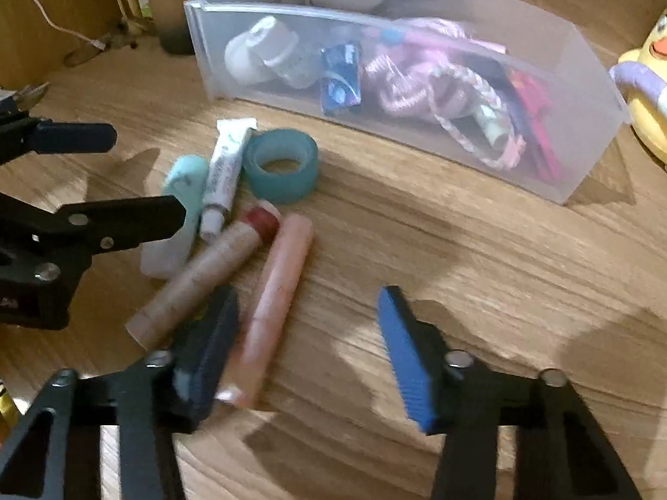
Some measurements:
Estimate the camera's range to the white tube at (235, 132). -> 18.7cm
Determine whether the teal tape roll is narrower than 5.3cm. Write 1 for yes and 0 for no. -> 1
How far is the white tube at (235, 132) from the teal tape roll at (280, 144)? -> 3.1cm
